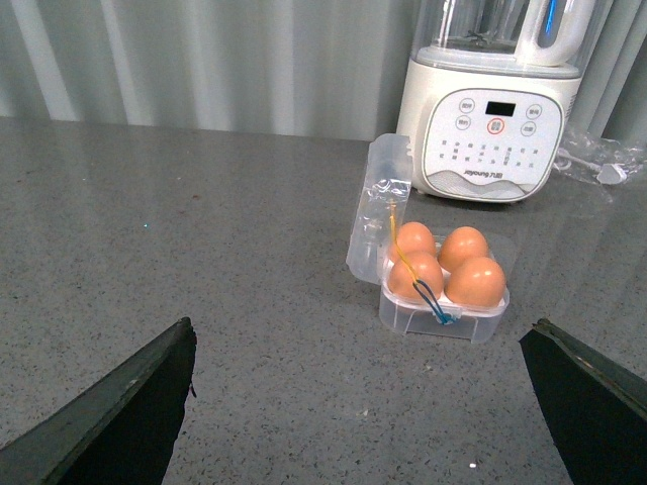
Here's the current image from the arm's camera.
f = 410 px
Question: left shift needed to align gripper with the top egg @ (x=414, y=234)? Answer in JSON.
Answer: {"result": false}

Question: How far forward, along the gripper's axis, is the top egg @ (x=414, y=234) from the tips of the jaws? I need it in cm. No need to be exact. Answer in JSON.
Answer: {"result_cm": 22}

